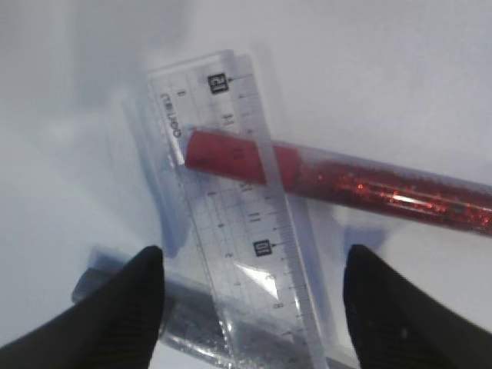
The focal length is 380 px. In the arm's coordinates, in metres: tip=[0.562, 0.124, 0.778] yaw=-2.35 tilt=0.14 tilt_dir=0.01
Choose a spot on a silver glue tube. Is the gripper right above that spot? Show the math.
Silver glue tube: pixel (184, 327)
Going straight down, the gripper lands at: (253, 271)
Gap right in the image ≈ -0.023 m
Gap up in the image ≈ -0.023 m
Image right, in the arm's axes = (cos(yaw), sin(yaw)) = (cos(-2.35), sin(-2.35)) = (-0.703, -0.711)
Image up, in the arm's axes = (-sin(yaw), cos(yaw)) = (0.711, -0.703)
Move = gap right · image right + gap up · image up = -0.023 · (-0.703, -0.711) + (-0.023) · (0.711, -0.703) = (0.000, 0.033) m
Target = tip + move = (0.562, 0.124) + (0.000, 0.033) = (0.562, 0.157) m
Length of the move = √(0.000² + 0.033²) = 0.033 m
Lined up (within 0.02 m)? 0.033 ≥ 0.02, so no
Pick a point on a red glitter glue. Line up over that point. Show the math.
Red glitter glue: pixel (369, 185)
Going straight down, the gripper lands at: (253, 271)
Gap right in the image ≈ 0.034 m
Gap up in the image ≈ 0.028 m
Image right, in the arm's axes = (cos(yaw), sin(yaw)) = (cos(-2.35), sin(-2.35)) = (-0.703, -0.711)
Image up, in the arm's axes = (-sin(yaw), cos(yaw)) = (0.711, -0.703)
Move = gap right · image right + gap up · image up = 0.034 · (-0.703, -0.711) + 0.028 · (0.711, -0.703) = (-0.004, -0.044) m
Target = tip + move = (0.562, 0.124) + (-0.004, -0.044) = (0.558, 0.080) m
Length of the move = √((-0.004)² + (-0.044)²) = 0.044 m
Already lined up (within 0.02 m)? 0.044 ≥ 0.02, so no
